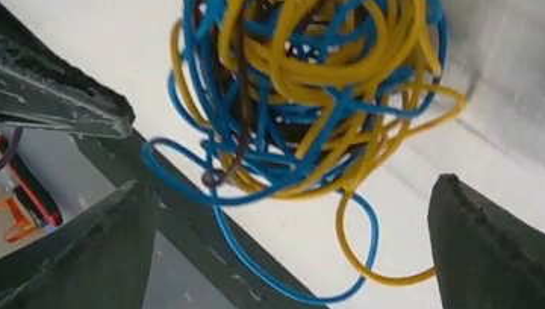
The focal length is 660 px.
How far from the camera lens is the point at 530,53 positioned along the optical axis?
14.3cm

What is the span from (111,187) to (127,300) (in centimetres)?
43.0

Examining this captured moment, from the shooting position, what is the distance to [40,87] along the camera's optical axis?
139 mm

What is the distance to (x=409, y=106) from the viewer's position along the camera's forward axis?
154 millimetres

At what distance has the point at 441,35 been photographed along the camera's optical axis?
0.157 metres

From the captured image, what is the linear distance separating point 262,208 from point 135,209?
0.191 m

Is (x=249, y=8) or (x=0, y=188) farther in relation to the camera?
(x=0, y=188)

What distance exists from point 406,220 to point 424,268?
0.024m

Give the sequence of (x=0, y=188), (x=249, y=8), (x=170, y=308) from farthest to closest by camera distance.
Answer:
1. (x=0, y=188)
2. (x=170, y=308)
3. (x=249, y=8)

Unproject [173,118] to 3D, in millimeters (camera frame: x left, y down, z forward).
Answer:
(51, -19, 339)

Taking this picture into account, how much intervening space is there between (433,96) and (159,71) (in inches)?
7.03

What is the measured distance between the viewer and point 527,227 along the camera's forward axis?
10.8 centimetres

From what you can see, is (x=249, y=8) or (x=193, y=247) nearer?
(x=249, y=8)

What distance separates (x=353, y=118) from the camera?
145mm

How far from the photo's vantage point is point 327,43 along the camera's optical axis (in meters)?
0.137

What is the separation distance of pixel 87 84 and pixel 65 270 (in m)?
0.061

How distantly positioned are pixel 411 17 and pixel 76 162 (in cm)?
50.3

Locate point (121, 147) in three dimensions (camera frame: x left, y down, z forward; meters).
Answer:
(0.101, -0.005, 0.447)

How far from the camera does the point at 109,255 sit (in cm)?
11.4

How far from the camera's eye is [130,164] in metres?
0.454

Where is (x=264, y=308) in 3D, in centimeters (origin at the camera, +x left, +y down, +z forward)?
(0.5, 9.5, 41.6)

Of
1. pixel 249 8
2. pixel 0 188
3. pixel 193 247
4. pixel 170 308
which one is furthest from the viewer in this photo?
pixel 0 188

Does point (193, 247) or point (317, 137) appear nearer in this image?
point (317, 137)
